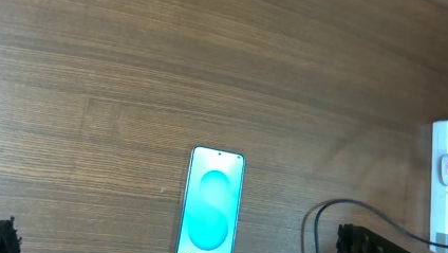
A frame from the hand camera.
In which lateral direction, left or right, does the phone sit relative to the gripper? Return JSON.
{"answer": "right"}
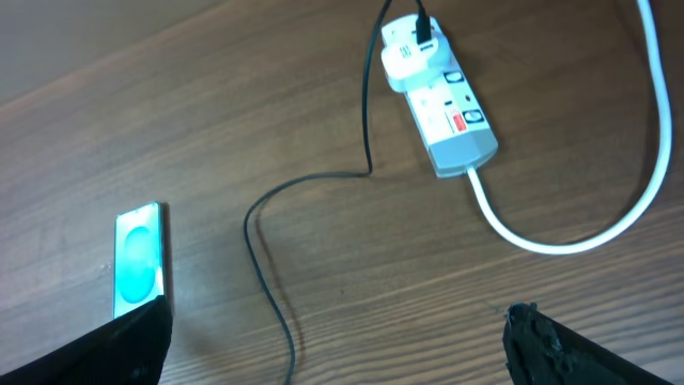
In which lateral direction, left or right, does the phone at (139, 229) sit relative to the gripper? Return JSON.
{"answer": "left"}
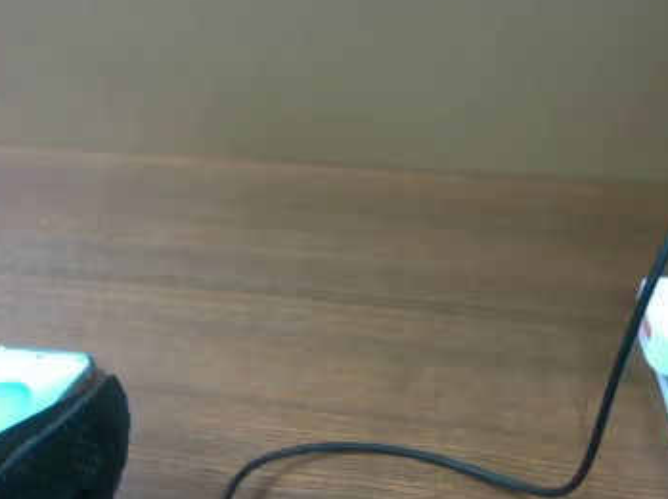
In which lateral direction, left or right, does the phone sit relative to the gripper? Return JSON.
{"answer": "left"}
